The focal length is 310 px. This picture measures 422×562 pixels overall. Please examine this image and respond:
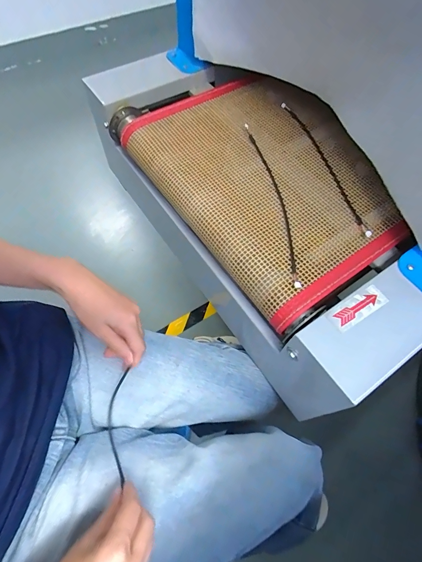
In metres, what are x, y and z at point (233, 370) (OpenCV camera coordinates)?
(0.034, 0.133, 0.470)

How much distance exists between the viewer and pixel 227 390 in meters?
0.450

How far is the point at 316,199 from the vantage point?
438 millimetres

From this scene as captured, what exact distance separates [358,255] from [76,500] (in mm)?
415

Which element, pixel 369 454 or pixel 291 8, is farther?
pixel 369 454

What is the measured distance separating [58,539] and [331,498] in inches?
29.09

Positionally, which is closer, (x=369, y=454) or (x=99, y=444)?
(x=99, y=444)

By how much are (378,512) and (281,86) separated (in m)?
0.961

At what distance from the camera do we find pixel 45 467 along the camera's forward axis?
1.027ft

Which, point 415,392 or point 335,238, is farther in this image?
point 415,392

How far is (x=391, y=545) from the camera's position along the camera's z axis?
28.55 inches

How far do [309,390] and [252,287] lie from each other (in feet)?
0.458

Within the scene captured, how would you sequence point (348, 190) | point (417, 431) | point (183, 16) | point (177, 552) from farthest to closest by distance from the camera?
point (417, 431) → point (183, 16) → point (348, 190) → point (177, 552)

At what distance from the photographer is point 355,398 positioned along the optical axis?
0.300 m

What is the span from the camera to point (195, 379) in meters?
0.435

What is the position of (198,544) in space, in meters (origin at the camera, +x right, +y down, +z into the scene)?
(-0.013, 0.280, 0.334)

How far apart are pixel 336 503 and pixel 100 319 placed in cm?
80.9

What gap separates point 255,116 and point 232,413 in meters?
0.477

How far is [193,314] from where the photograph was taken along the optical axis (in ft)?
3.204

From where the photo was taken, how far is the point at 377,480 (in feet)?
2.601

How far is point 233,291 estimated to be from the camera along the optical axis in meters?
0.433

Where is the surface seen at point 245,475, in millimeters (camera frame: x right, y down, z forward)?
(41, 232, 375)

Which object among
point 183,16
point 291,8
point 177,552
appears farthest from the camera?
point 183,16
